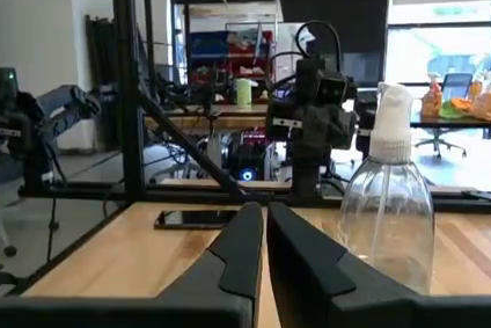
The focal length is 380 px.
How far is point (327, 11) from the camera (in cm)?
407.5
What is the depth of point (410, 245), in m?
0.29
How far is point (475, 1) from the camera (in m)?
3.82
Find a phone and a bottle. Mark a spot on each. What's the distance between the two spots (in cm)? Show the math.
Phone: at (175, 220), depth: about 68.8 cm
Bottle: at (386, 224), depth: about 29.5 cm
Gap in the image plane: about 23.6 cm
Depth gap = 68.8 - 29.5 = 39.3 cm
Distance = sqrt(gap in the image plane^2 + depth gap^2) = sqrt(23.6^2 + 39.3^2) = 45.8 cm
